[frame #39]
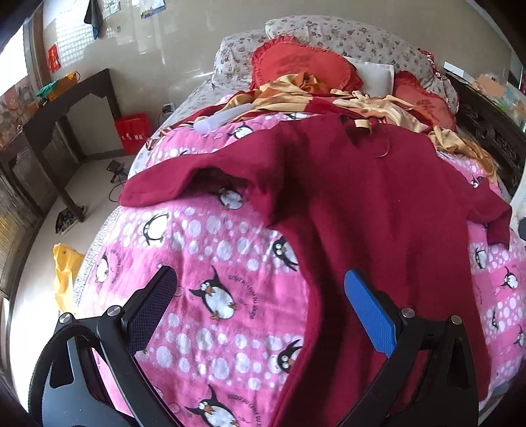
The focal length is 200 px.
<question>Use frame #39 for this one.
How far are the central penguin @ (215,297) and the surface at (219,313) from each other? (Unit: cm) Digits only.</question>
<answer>1.9</answer>
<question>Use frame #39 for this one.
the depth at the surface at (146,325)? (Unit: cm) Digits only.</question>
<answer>7.0</answer>
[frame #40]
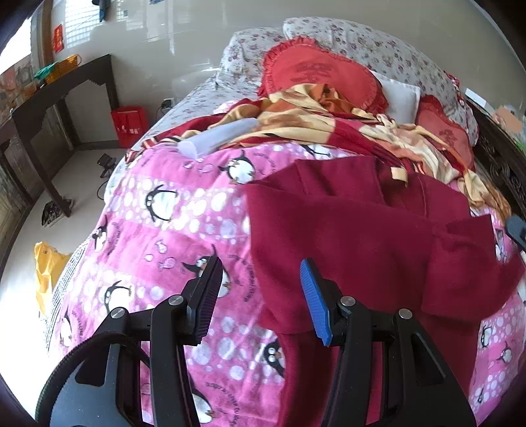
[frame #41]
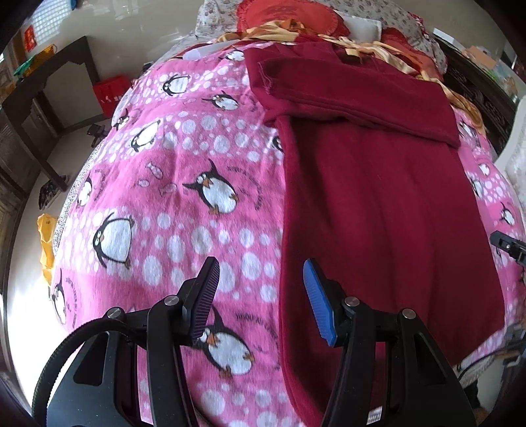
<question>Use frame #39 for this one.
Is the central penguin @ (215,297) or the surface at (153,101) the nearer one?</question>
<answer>central penguin @ (215,297)</answer>
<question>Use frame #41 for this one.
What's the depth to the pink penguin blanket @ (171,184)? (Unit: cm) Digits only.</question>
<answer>18.6</answer>
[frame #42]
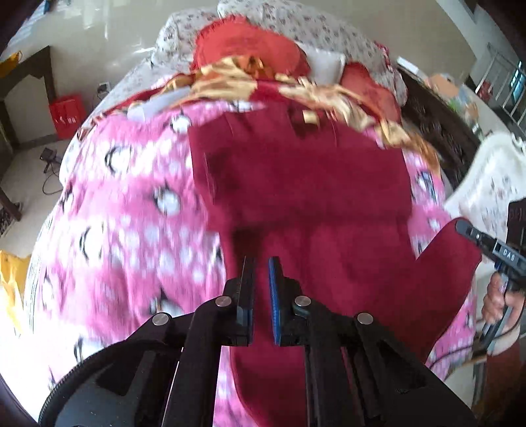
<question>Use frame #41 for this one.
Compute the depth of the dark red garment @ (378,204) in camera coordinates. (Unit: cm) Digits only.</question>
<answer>18.5</answer>
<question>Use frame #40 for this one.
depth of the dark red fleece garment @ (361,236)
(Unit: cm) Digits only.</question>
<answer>18.5</answer>
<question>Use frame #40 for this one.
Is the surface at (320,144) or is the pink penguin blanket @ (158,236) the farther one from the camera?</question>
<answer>surface at (320,144)</answer>
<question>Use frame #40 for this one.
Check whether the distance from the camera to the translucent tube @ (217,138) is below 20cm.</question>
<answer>No.</answer>
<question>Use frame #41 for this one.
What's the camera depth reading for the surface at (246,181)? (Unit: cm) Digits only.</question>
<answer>19.9</answer>
